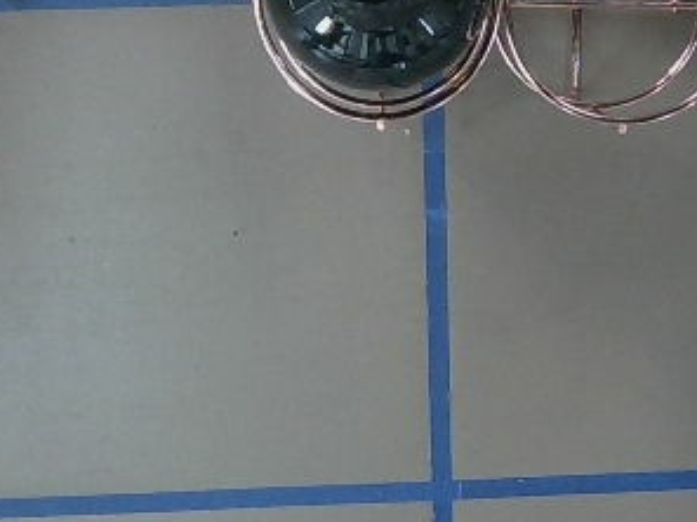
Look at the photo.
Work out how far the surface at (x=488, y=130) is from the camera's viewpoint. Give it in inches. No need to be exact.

I'd say 19 in.

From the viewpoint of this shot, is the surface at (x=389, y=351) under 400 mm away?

nope

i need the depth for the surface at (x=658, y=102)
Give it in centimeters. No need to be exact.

That's 48 cm.

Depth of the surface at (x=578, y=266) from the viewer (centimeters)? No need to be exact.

Roughly 50 cm.

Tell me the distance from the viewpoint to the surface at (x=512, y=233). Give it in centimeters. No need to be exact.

Approximately 50 cm.

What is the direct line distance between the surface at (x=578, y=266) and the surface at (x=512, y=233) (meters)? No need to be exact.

Around 0.03 m, point to point.

